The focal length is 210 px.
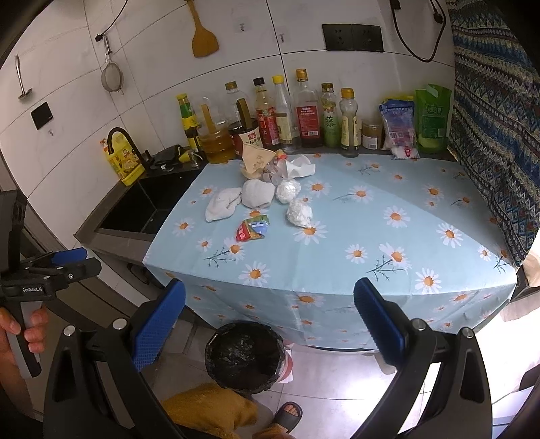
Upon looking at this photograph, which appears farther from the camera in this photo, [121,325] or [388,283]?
[388,283]

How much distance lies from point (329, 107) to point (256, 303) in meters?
0.546

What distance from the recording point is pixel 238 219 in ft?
1.506

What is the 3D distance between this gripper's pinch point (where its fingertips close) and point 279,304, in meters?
0.273

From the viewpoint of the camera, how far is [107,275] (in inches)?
28.53

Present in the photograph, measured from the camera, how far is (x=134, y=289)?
876 mm

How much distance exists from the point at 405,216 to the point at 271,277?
11.63 inches

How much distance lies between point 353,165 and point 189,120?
55.7cm

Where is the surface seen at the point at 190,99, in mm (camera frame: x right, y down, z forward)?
(-284, -459, 623)

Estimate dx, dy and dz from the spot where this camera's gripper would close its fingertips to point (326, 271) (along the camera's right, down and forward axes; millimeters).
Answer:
(95, 41, 196)

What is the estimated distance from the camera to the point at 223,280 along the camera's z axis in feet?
1.176

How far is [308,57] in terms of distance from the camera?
1.471 feet

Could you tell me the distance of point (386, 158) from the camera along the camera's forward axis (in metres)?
0.508

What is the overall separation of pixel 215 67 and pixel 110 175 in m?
0.657

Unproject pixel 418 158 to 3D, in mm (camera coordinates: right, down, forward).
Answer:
(457, -199, 481)

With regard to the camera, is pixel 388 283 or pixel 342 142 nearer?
pixel 388 283

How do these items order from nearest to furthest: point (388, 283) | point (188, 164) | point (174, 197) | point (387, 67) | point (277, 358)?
point (388, 283), point (387, 67), point (277, 358), point (188, 164), point (174, 197)

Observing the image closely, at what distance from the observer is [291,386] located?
2.706ft

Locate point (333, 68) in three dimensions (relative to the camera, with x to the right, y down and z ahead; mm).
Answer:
(192, -450, 454)

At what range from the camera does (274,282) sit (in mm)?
333

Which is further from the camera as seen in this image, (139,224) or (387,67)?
(139,224)

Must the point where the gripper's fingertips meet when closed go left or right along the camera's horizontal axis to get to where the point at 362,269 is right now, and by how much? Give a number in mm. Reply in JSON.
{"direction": "right", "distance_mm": 155}

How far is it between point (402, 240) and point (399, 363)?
13.29 inches

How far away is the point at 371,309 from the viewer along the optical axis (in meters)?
0.085

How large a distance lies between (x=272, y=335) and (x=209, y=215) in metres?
0.408

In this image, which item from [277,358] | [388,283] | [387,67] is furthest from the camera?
[277,358]

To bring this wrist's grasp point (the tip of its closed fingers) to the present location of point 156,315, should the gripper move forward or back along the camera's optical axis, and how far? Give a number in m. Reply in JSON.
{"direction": "back", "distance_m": 0.053}
